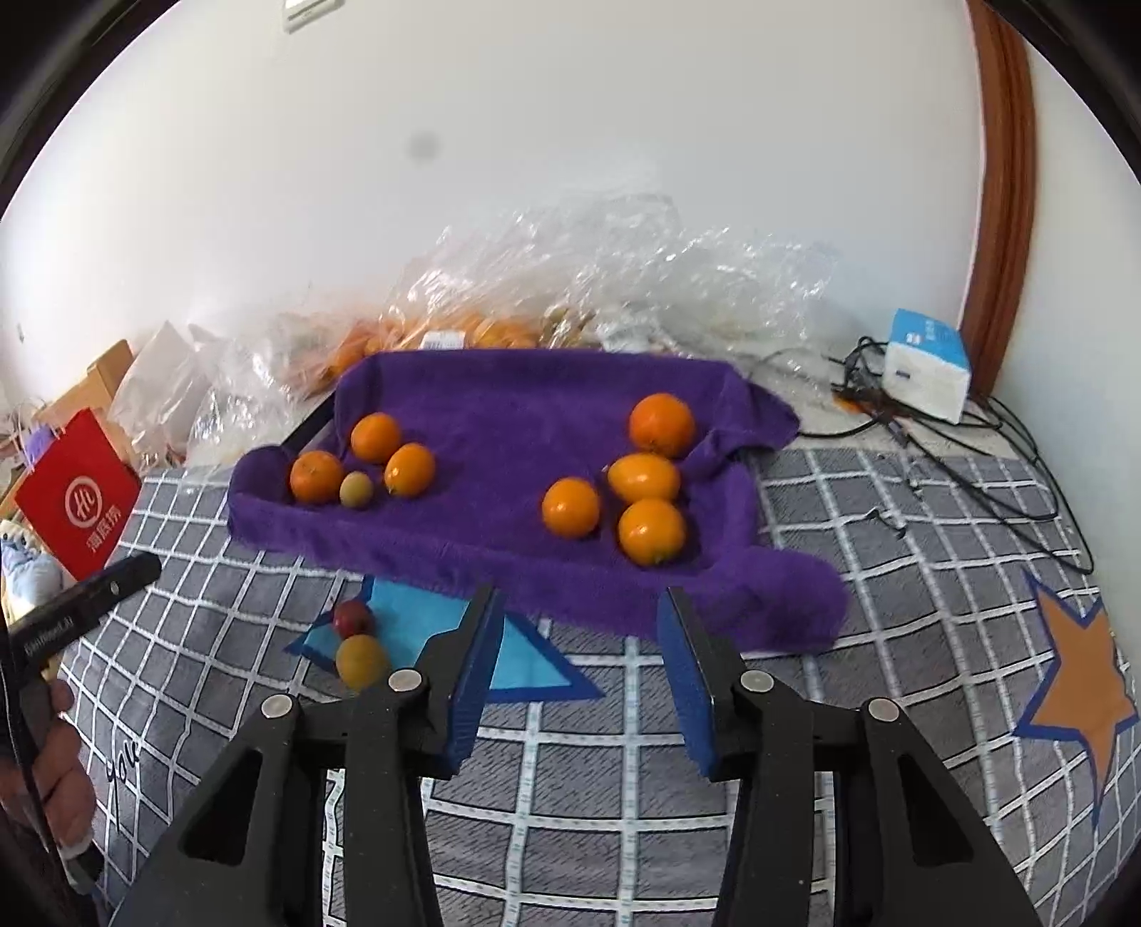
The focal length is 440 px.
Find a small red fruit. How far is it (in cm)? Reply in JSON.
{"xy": [354, 619], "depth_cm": 19.5}
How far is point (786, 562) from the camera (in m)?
0.178
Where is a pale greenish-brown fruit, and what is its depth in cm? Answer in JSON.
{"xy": [356, 489], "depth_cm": 25.9}
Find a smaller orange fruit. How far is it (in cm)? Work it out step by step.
Location: (410, 468)
Opposite edges: (395, 496), (425, 447)
Span in the image = sqrt((425 - 395)^2 + (496 - 447)^2) = 57 px
Real span: about 3.6 cm
Depth = focal length * real span / span in the image = 440 * 3.6 / 57 = 27.8 cm
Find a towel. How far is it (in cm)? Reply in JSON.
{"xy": [514, 427], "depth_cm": 32.1}
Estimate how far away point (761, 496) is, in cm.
25.7
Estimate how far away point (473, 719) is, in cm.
7.6
